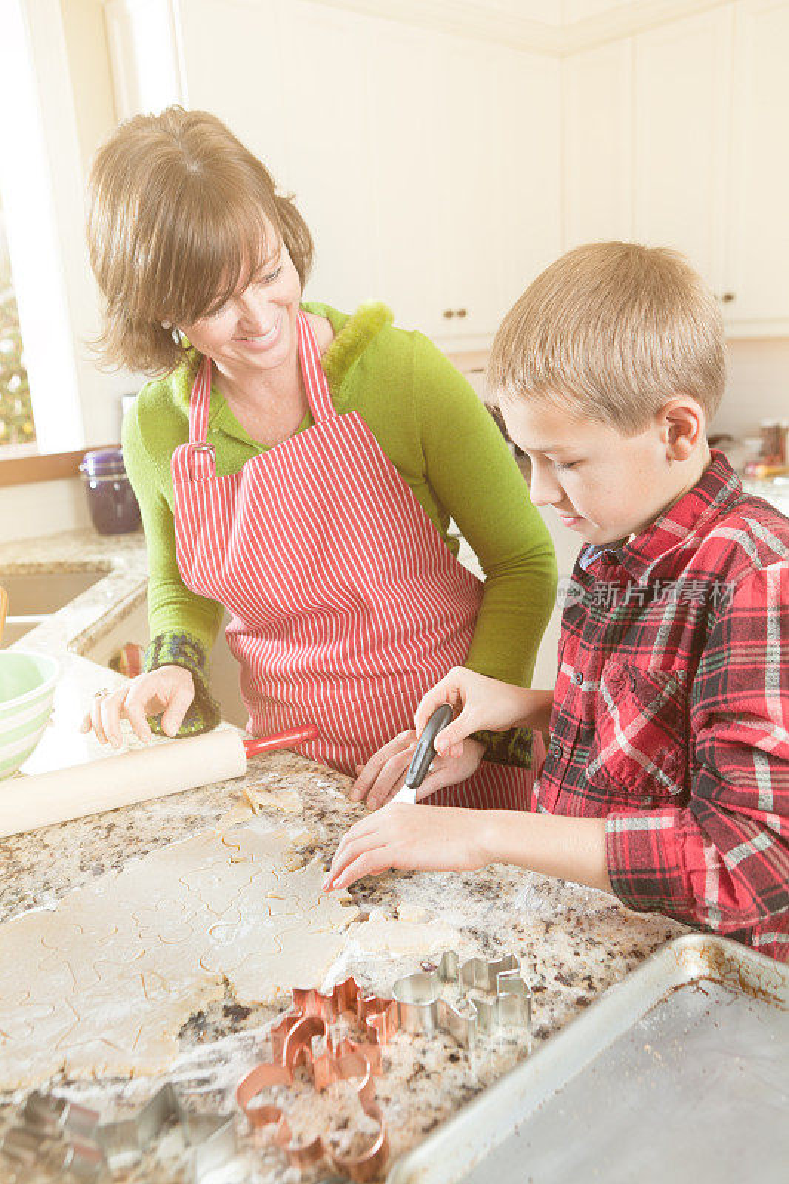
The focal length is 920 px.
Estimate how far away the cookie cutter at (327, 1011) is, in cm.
55.8
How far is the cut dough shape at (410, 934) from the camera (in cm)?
64.7
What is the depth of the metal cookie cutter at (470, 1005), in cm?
56.1
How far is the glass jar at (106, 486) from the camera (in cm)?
229.7
